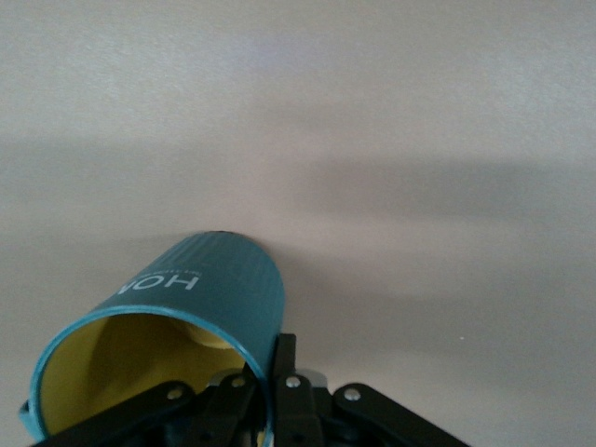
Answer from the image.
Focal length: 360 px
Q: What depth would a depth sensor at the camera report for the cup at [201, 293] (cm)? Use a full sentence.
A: The depth of the cup at [201, 293] is 12.9 cm.
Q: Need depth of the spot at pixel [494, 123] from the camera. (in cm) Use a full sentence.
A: As far as I can tell, the spot at pixel [494, 123] is 18.1 cm from the camera.
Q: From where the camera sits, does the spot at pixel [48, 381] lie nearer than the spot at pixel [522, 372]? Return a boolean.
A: true
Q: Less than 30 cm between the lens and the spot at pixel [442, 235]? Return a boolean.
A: true
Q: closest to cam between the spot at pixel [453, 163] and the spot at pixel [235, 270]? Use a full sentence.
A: The nearer to the camera, of the spot at pixel [453, 163] and the spot at pixel [235, 270], is the spot at pixel [235, 270].
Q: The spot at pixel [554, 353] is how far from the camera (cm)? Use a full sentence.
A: In camera coordinates, the spot at pixel [554, 353] has a depth of 21.5 cm.
